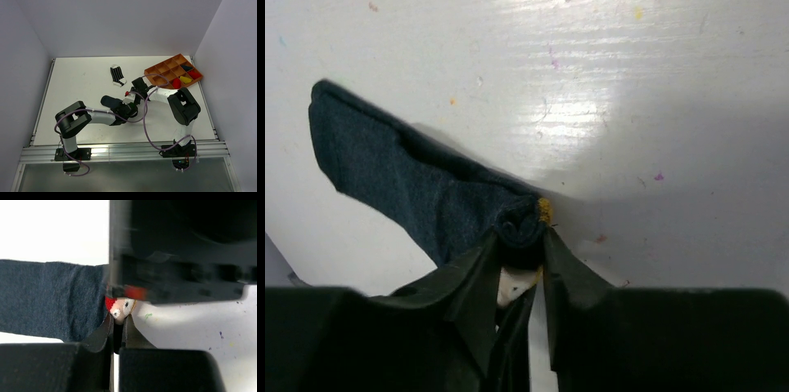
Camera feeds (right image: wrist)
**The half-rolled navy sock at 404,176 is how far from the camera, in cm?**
17.8cm

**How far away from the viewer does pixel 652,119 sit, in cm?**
10.5cm

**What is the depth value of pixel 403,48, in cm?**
14.8cm

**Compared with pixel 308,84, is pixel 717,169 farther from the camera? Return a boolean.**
false

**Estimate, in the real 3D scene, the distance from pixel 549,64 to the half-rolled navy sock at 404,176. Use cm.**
10.6cm

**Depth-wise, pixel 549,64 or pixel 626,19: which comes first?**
pixel 626,19

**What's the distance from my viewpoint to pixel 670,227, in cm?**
12.2cm

